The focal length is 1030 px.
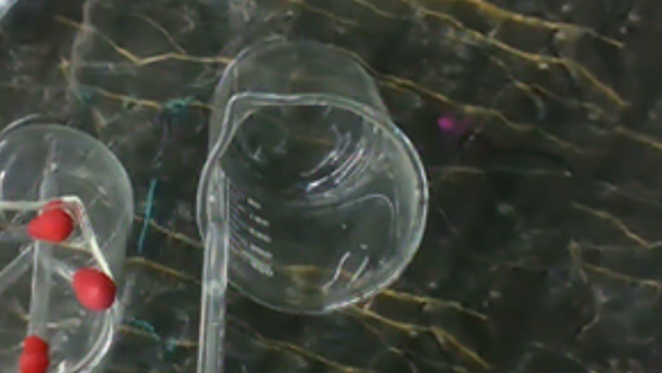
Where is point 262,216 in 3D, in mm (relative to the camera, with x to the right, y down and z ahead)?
(-32, 14, 484)

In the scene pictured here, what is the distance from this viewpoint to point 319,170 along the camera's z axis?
1.569 feet

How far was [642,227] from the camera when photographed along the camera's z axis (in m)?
0.506

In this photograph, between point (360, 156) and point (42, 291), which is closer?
point (42, 291)

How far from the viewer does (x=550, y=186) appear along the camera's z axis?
19.50 inches

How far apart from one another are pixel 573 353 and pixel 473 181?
0.105 m

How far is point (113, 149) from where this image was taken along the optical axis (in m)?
0.471

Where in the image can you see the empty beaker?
(312, 204)

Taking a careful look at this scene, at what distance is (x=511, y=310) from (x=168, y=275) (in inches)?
6.56

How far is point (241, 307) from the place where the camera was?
506 millimetres

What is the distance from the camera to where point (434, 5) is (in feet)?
1.508

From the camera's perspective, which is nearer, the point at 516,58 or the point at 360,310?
the point at 516,58

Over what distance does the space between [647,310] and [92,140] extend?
0.909 feet

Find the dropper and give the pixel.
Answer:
(214,257)

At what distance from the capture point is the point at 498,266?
508mm

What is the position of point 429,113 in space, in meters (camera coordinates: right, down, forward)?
(0.045, -0.034, 0.477)

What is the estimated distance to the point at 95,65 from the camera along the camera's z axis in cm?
45.6

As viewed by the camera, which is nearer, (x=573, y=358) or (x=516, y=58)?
(x=516, y=58)

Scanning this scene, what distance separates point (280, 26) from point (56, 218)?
142 millimetres
